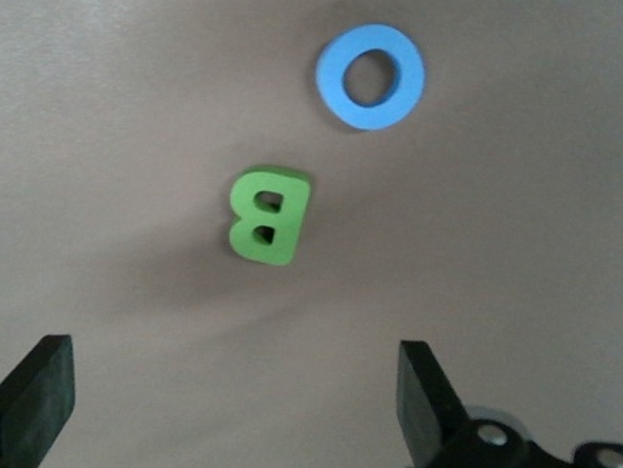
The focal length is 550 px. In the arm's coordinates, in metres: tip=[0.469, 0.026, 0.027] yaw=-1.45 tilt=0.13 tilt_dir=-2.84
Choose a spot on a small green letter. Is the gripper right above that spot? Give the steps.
Small green letter: pixel (271, 194)
Where the gripper would land: (239, 309)
Error right in the picture ≈ 0.012 m
Error up in the picture ≈ 0.043 m
Picture right, in the arm's axes = (cos(yaw), sin(yaw)) = (cos(-1.45), sin(-1.45)) = (0.121, -0.993)
Picture up, in the arm's axes = (-sin(yaw), cos(yaw)) = (0.993, 0.121)
Move = error right * picture right + error up * picture up = 0.012 * (0.121, -0.993) + 0.043 * (0.993, 0.121) = (0.044, -0.007) m
Target = tip + move = (0.469, 0.026) + (0.044, -0.007) = (0.513, 0.019) m
Length of the move = sqrt(0.044^2 + (-0.007)^2) = 0.045 m
Lined up (within 0.02 m)? 0.045 >= 0.02, so no
